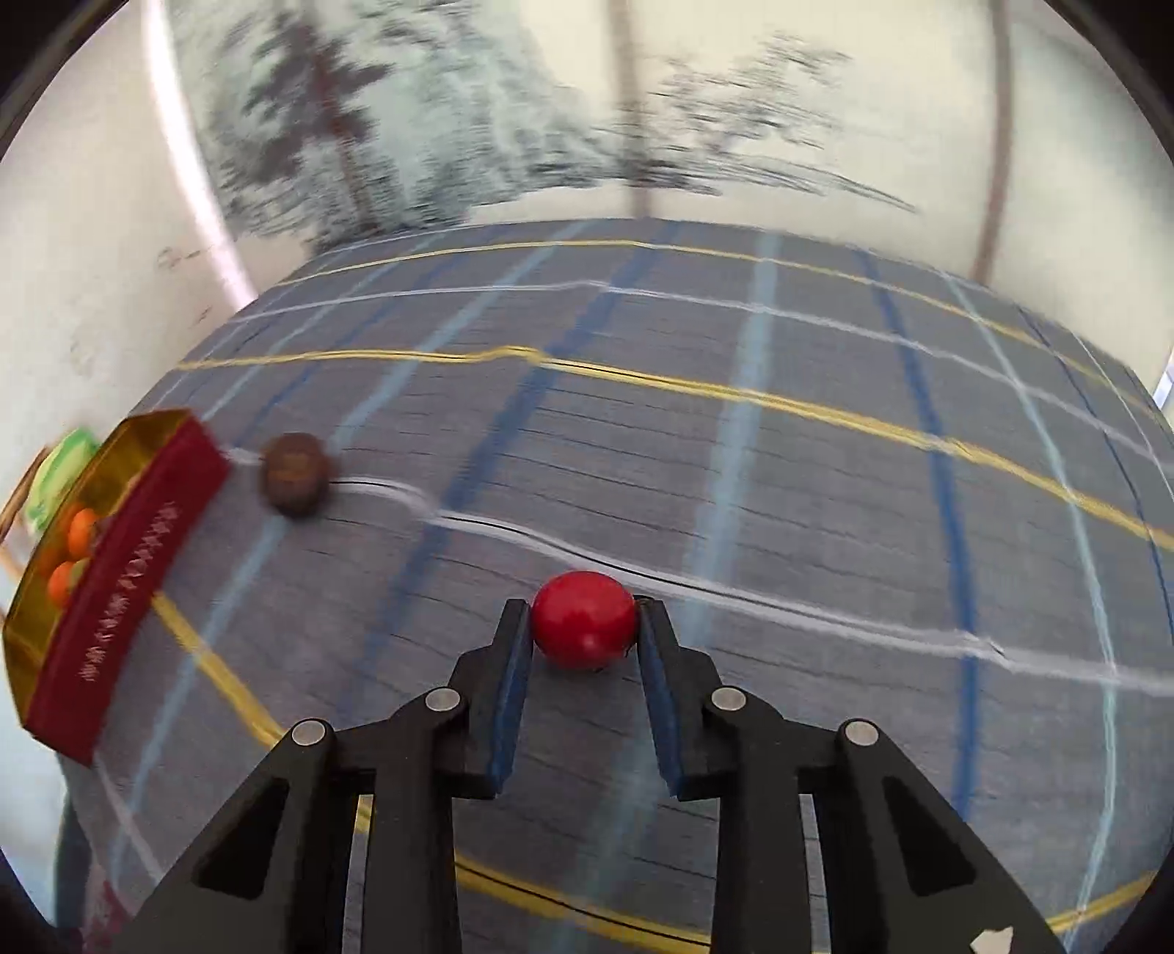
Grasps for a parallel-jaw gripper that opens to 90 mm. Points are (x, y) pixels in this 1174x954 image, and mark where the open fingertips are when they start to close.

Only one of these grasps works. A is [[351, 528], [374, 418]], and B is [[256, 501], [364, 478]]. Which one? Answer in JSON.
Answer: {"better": "B", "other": "misses"}

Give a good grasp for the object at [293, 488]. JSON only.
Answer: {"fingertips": [[261, 527], [351, 451]]}

